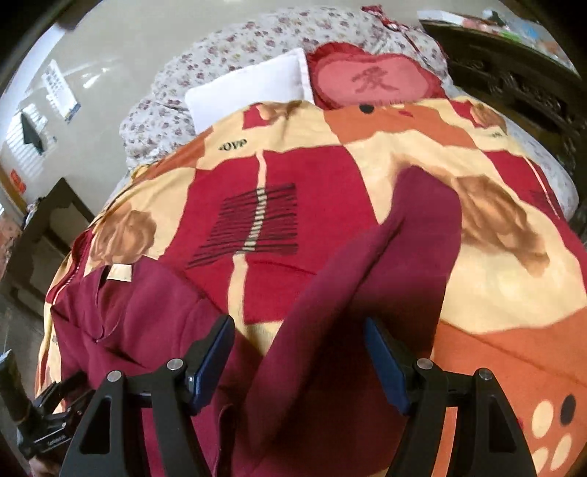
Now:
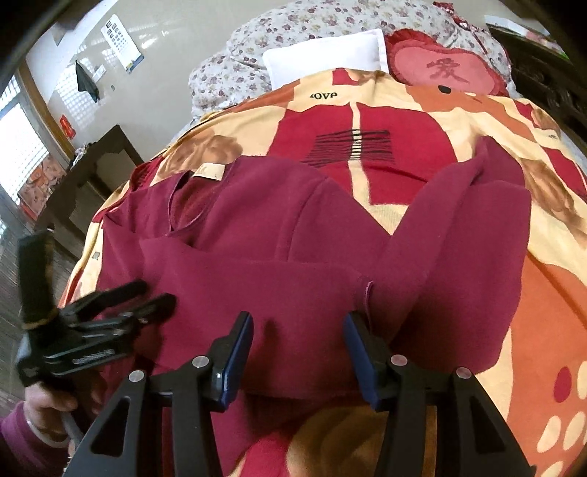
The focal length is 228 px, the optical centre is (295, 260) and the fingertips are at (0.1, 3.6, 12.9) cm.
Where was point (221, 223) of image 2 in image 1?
[135, 333]
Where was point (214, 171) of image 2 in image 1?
[123, 273]
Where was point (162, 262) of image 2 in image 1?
[100, 366]
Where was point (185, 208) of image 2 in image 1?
[108, 310]
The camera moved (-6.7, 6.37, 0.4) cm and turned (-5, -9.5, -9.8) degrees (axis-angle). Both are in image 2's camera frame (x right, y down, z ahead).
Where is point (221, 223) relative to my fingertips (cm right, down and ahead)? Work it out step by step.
Same point in image 1: (135, 333)
Lens distortion: too large to triangulate
Depth by eye ≈ 19.5 cm
Right of the camera ≈ -6.7 cm
Down from the camera ≈ -3.3 cm
Offset = (right, down, depth) - fingertips = (-6.7, -3.3, 19.5) - (0.1, 3.6, 12.9) = (-6.8, -6.9, 6.6) cm
Between the fingers? no
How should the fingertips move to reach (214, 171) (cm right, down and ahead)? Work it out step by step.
Same point in image 1: (123, 273)
Lens distortion: too large to triangulate
Depth by eye ≈ 23.0 cm
Right of the camera ≈ -9.1 cm
Down from the camera ≈ -9.9 cm
Offset = (right, down, depth) - fingertips = (-9.1, -9.9, 23.0) - (0.1, 3.6, 12.9) = (-9.2, -13.5, 10.1) cm
Between the fingers? no
